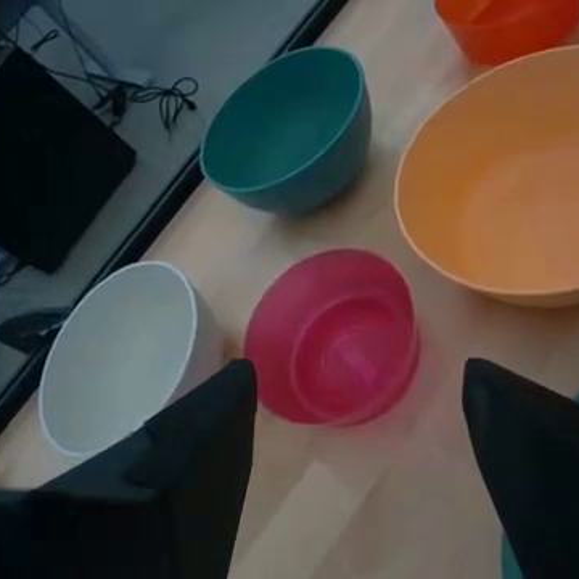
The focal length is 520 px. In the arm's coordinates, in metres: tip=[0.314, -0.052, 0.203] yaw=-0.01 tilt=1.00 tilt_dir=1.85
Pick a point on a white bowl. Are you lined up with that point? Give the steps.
White bowl: at (137, 351)
Where the gripper would land if lowered vertically: (504, 534)
Gap right in the picture ≈ -0.268 m
Gap up in the picture ≈ 0.158 m
Picture right, in the arm's axes = (cos(yaw), sin(yaw)) = (cos(-0.01), sin(-0.01)) = (1.000, -0.010)
Picture up, in the arm's axes = (-sin(yaw), cos(yaw)) = (0.010, 1.000)
Move = gap right × picture right + gap up × picture up = -0.268 × (1.000, -0.010) + 0.158 × (0.010, 1.000) = (-0.266, 0.161) m
New position = tip + move = (0.314, -0.052) + (-0.266, 0.161) = (0.048, 0.109) m
Length of the move = √((-0.266)² + 0.161²) = 0.311 m
Lined up (within 0.02 m)? 0.311 ≥ 0.02, so no
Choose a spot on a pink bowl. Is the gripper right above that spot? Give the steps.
Pink bowl: at (333, 344)
Where the gripper would land if lowered vertically: (504, 534)
Gap right in the picture ≈ -0.092 m
Gap up in the picture ≈ 0.130 m
Picture right, in the arm's axes = (cos(yaw), sin(yaw)) = (cos(-0.01), sin(-0.01)) = (1.000, -0.010)
Picture up, in the arm's axes = (-sin(yaw), cos(yaw)) = (0.010, 1.000)
Move = gap right × picture right + gap up × picture up = -0.092 × (1.000, -0.010) + 0.130 × (0.010, 1.000) = (-0.091, 0.131) m
New position = tip + move = (0.314, -0.052) + (-0.091, 0.131) = (0.223, 0.079) m
Length of the move = √((-0.091)² + 0.131²) = 0.160 m
Lined up (within 0.02 m)? 0.160 ≥ 0.02, so no
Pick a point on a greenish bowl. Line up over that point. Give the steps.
Greenish bowl: at (287, 143)
Where the gripper would land if lowered vertically: (504, 534)
Gap right in the picture ≈ -0.122 m
Gap up in the picture ≈ 0.327 m
Picture right, in the arm's axes = (cos(yaw), sin(yaw)) = (cos(-0.01), sin(-0.01)) = (1.000, -0.010)
Picture up, in the arm's axes = (-sin(yaw), cos(yaw)) = (0.010, 1.000)
Move = gap right × picture right + gap up × picture up = -0.122 × (1.000, -0.010) + 0.327 × (0.010, 1.000) = (-0.119, 0.328) m
New position = tip + move = (0.314, -0.052) + (-0.119, 0.328) = (0.195, 0.276) m
Length of the move = √((-0.119)² + 0.328²) = 0.349 m
Lined up before the move (within 0.02 m)? 0.349 ≥ 0.02, so no
